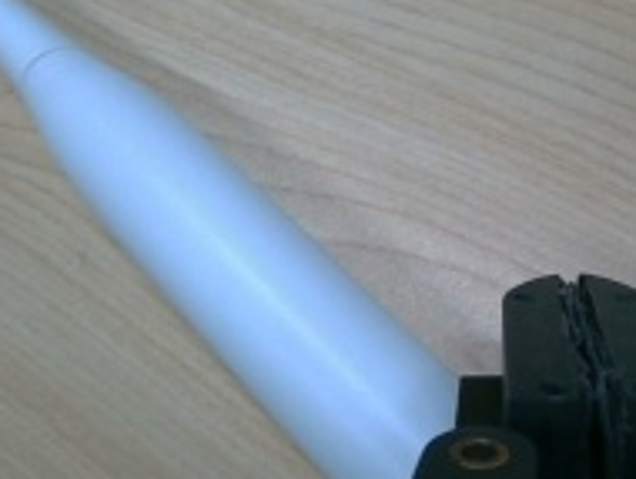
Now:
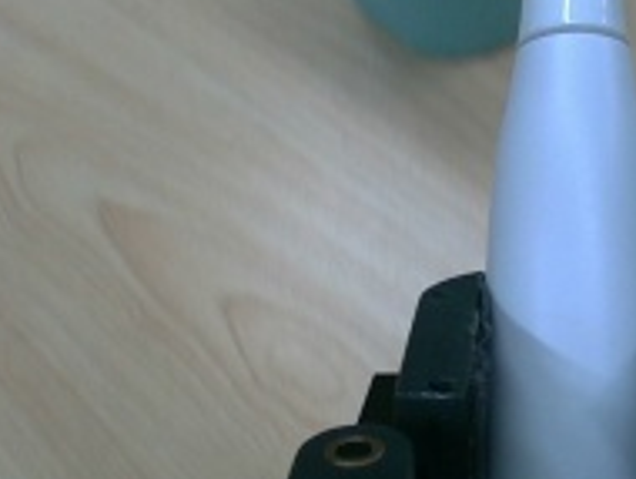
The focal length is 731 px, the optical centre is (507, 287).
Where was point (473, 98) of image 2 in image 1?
out of view
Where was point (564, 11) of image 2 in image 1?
moved
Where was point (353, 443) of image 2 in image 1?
on the gripper
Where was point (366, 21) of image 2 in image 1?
out of view
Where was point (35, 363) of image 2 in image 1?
out of view
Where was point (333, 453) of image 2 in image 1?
on the gripper
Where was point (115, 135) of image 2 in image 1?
out of view
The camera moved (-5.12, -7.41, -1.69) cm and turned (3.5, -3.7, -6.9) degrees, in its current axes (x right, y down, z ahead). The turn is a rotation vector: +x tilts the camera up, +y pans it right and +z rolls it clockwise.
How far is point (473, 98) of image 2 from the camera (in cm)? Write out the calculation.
Same point in image 1: out of view, so can't triangulate
Depth by eye ~ 22.0 cm
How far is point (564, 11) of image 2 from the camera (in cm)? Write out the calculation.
Same point in image 1: it moved, so can't triangulate
Depth by eye ~ 9.9 cm
